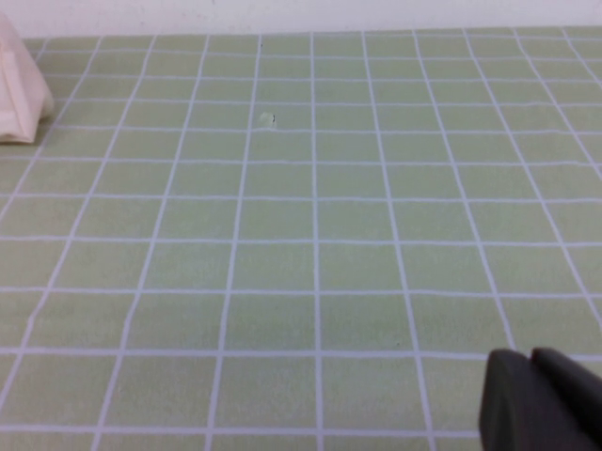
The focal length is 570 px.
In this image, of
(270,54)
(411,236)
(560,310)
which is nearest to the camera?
(560,310)

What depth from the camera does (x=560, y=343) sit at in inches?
11.58

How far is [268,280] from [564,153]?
0.243 m

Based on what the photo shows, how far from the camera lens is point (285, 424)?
260mm

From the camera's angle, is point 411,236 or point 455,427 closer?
point 455,427

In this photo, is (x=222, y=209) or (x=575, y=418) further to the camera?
(x=222, y=209)

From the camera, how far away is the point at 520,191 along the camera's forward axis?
15.05 inches

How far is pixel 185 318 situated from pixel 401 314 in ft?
0.376

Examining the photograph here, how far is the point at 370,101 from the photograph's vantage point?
0.463m

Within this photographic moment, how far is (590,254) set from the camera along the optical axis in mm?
340

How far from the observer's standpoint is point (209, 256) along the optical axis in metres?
0.334

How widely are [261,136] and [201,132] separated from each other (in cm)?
4.5

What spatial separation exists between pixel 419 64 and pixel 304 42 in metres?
0.109

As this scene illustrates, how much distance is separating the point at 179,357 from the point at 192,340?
11 mm

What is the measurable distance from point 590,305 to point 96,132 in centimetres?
34.7

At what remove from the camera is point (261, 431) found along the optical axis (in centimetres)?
25.7

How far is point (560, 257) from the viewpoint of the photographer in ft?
1.109

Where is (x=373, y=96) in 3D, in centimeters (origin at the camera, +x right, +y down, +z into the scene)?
(6.1, -11.6, 47.0)

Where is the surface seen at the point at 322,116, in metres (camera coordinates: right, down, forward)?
(0.018, -0.096, 0.448)

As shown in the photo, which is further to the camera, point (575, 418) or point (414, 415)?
point (414, 415)

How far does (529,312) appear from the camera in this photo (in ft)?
1.011

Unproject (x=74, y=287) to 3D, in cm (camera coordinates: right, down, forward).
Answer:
(-12.3, 2.8, 31.6)

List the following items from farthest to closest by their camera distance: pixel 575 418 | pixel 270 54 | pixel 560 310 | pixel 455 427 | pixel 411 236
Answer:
pixel 270 54
pixel 411 236
pixel 560 310
pixel 455 427
pixel 575 418
